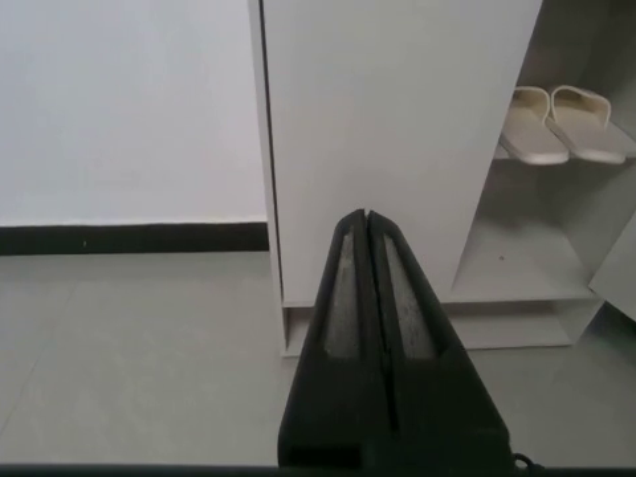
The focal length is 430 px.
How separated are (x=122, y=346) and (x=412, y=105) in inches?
17.85

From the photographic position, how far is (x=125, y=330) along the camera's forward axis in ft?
1.841

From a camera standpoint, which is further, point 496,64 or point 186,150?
point 186,150

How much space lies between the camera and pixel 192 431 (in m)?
0.475

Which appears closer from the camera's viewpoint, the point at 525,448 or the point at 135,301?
the point at 525,448

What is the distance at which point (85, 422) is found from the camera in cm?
48.2

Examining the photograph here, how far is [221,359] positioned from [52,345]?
0.216m

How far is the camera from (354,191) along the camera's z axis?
0.367 metres

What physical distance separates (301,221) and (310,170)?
2.12 inches

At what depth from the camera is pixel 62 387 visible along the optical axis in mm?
510

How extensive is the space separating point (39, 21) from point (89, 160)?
16.1cm

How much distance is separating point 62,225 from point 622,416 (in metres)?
0.757

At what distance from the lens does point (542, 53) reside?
50.1cm

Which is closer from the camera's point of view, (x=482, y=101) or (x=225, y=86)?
(x=482, y=101)

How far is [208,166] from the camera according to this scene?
56.9 centimetres

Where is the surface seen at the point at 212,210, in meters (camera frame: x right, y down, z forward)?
(-0.147, -0.040, 0.610)

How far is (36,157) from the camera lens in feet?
1.812

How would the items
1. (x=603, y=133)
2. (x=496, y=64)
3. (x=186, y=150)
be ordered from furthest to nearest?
1. (x=186, y=150)
2. (x=603, y=133)
3. (x=496, y=64)

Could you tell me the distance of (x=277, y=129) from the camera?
323 mm

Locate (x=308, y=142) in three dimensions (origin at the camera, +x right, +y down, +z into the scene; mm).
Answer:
(-7, -74, 333)

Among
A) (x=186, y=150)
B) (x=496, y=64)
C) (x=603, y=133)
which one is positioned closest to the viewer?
(x=496, y=64)

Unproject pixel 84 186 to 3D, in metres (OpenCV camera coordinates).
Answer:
(-0.308, -0.069, 0.579)

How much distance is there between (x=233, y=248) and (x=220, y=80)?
0.242 metres
